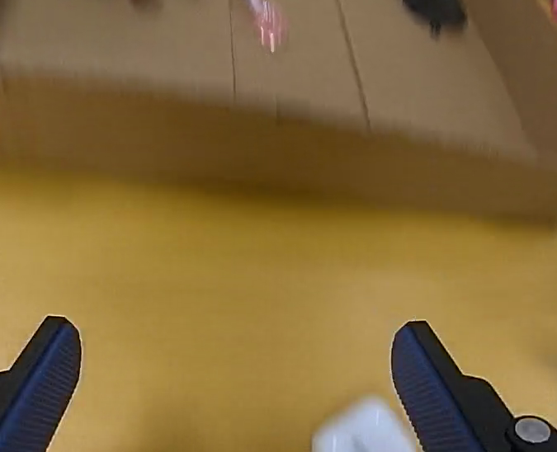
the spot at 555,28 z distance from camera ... 36 cm
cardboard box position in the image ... 232,111
